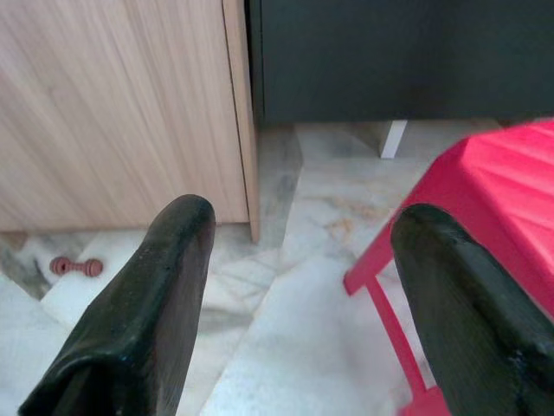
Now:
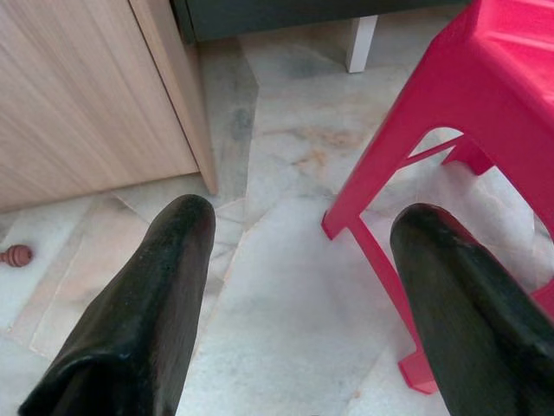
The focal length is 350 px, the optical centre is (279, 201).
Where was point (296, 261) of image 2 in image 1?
[317, 310]
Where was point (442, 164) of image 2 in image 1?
hidden
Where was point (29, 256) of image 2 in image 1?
[101, 270]
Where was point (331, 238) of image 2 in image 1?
[349, 295]
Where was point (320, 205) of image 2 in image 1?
[343, 265]
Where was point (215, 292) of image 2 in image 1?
[245, 325]
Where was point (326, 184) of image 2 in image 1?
[351, 248]
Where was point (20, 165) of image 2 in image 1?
[119, 198]
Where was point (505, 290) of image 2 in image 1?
on the gripper
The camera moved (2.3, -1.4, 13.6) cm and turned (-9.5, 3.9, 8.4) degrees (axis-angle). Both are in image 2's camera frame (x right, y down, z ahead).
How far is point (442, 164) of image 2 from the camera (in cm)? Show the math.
Same point in image 1: hidden, so can't triangulate
Depth ≈ 75.0 cm
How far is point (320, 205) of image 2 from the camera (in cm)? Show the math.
Same point in image 1: (343, 265)
Lens distortion: small
Corrected for the turn = (343, 265) rotated by (9.5, -3.9, -8.4) degrees = (322, 198)
Shift in y = 198 - 205 = -7 px, too small to triangulate
Depth ≈ 69.8 cm
